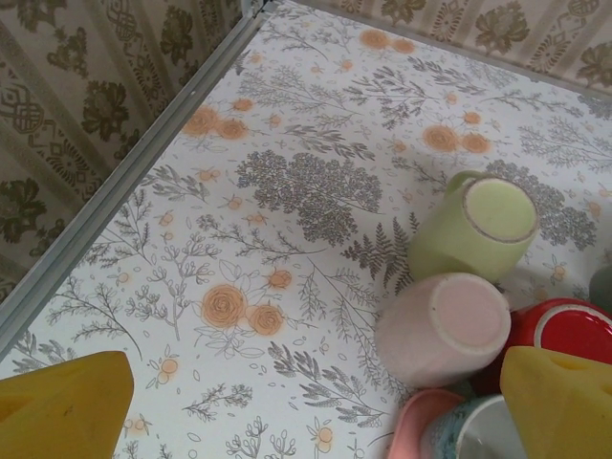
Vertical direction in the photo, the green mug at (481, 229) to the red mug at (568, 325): down.
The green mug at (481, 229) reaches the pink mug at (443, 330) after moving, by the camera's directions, 39 mm to the left, 63 mm down and 33 mm back.
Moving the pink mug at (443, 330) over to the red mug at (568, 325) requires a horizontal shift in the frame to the right.
